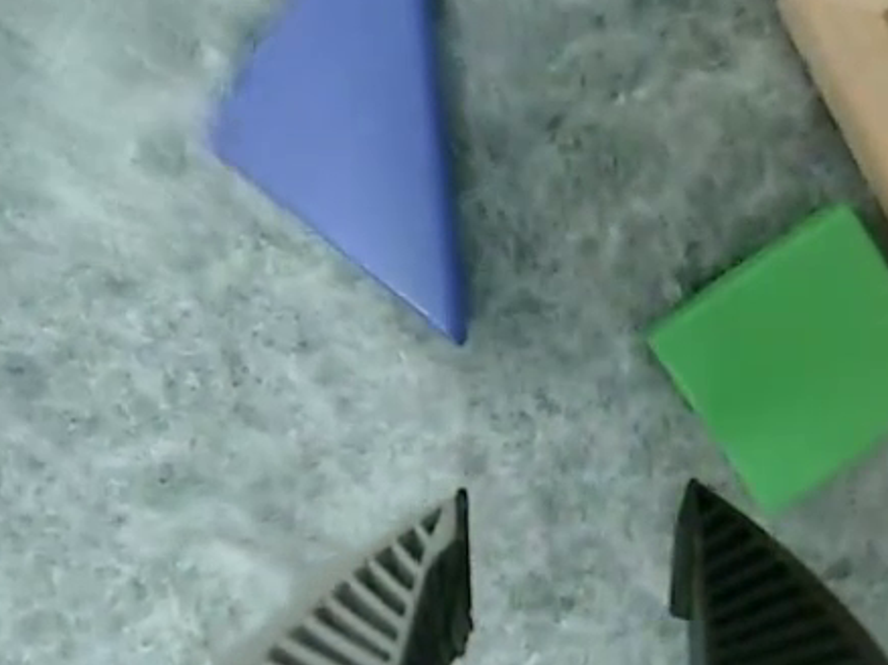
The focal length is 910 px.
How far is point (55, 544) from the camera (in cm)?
15.7
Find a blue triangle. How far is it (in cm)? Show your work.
Pixel: (357, 110)
Opposite edges: (212, 145), (446, 120)
Apparent size = √((446 - 212)² + (145 - 120)²) = 235 px
Physical size ≈ 3.3 cm
Distance = focal length · physical size / apparent size = 910 · 3.3 / 235 = 12.8 cm
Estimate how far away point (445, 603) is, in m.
0.113
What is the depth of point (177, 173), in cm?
14.1
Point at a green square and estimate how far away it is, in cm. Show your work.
Pixel: (801, 355)
Opposite edges: (746, 258), (875, 447)
Apparent size = √((875 - 746)² + (447 - 258)²) = 229 px
Physical size ≈ 3.6 cm
Distance = focal length · physical size / apparent size = 910 · 3.6 / 229 = 14.3 cm
